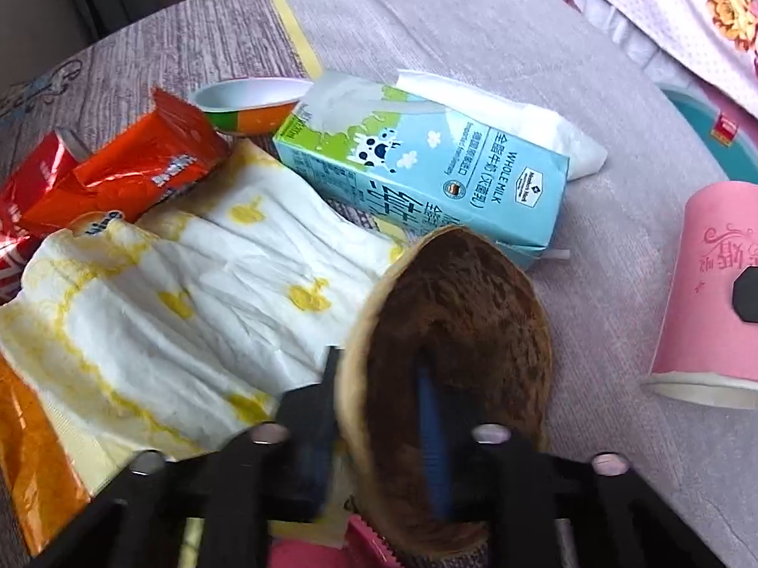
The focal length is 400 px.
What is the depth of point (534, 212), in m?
0.146
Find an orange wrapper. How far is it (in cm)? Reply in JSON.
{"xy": [140, 170], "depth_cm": 13.6}
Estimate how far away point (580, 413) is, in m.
0.147
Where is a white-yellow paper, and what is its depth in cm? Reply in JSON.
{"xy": [179, 306], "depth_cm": 12.6}
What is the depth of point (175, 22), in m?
0.263
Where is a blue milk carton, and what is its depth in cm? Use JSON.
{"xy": [439, 176], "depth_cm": 15.2}
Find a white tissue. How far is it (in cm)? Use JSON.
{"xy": [517, 118], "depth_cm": 19.2}
